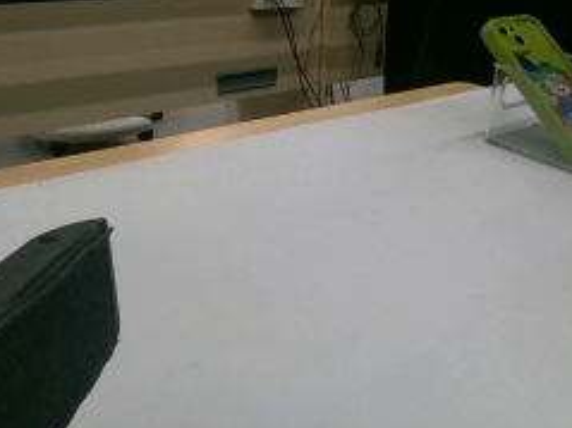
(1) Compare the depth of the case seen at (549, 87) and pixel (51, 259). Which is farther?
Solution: the case seen at (549, 87)
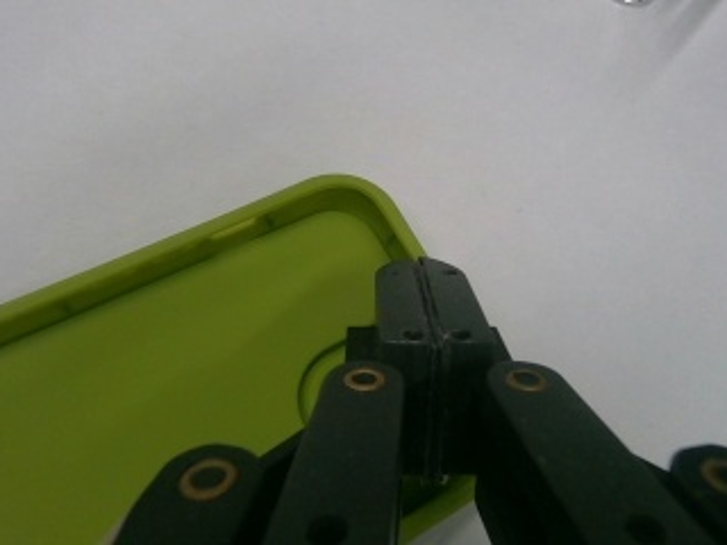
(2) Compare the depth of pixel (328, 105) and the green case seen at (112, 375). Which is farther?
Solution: pixel (328, 105)
